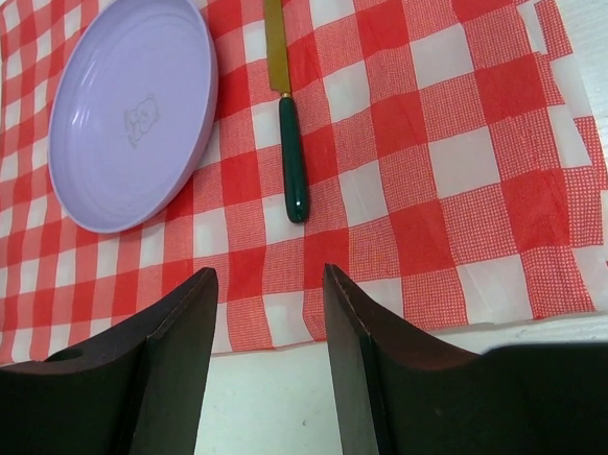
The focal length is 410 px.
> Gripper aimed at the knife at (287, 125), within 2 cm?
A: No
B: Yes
A: No
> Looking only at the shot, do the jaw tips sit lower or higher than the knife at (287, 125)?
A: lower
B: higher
A: lower
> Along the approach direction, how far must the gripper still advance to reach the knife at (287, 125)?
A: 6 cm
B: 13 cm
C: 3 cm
B: 13 cm
